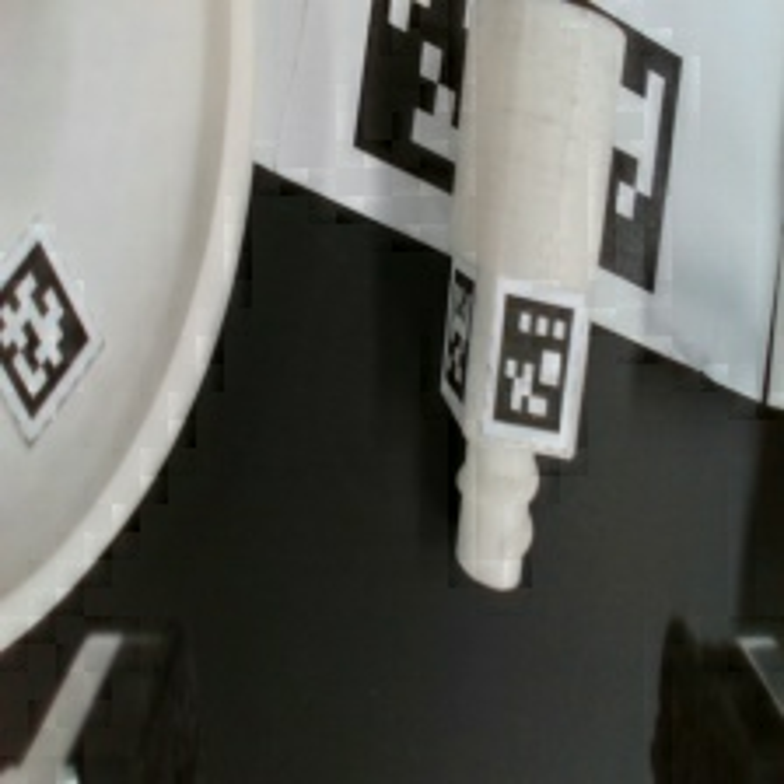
I want to know how far the checkered tag located at (540, 337) is from the camera. Tell me briefly.
Answer:
150 millimeters or so.
Is the breadth of the checkered tag located at (540, 337) smaller than 40 millimeters? True or false?
Answer:
true
